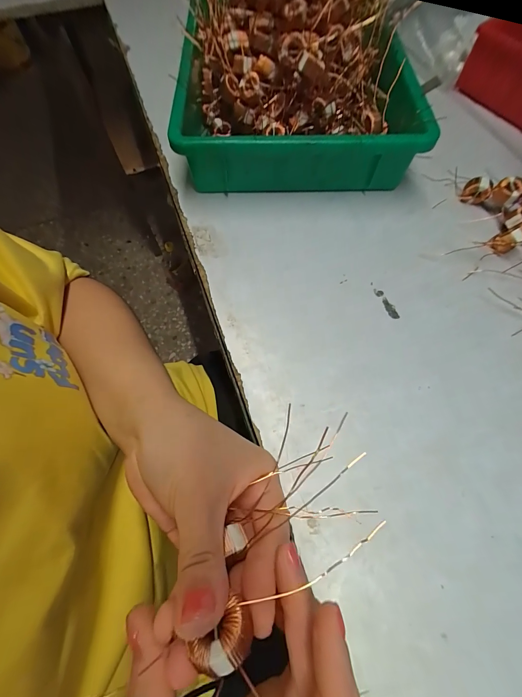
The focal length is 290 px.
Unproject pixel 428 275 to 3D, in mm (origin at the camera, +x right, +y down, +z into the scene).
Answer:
(159, -69, 277)

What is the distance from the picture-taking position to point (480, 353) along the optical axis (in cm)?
24.4

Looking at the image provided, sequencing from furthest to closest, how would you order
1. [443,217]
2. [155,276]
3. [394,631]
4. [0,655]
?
[155,276] > [443,217] > [394,631] > [0,655]

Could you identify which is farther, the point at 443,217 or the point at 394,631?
the point at 443,217

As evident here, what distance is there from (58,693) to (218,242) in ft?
1.07

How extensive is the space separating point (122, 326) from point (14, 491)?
0.480ft

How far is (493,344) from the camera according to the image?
0.25 meters

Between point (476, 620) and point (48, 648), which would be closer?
point (48, 648)

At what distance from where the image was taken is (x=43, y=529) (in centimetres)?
16.1

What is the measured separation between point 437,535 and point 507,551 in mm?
43

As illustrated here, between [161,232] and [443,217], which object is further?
[161,232]

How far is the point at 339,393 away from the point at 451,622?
148 mm

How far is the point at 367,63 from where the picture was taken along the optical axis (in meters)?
0.31

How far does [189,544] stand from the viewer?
4.91 inches

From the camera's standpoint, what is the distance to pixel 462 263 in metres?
0.28

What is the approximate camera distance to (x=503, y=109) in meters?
0.37

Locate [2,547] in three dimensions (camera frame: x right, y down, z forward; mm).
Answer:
(-128, 99, 146)

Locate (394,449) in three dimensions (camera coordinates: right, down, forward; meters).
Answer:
(0.098, 0.073, 0.214)

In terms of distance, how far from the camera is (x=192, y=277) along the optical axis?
1122 millimetres

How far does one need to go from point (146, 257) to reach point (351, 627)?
1.28 meters

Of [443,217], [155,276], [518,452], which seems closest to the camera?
[518,452]

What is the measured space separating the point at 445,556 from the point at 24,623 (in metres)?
0.24

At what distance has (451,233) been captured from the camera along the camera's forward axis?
291 mm
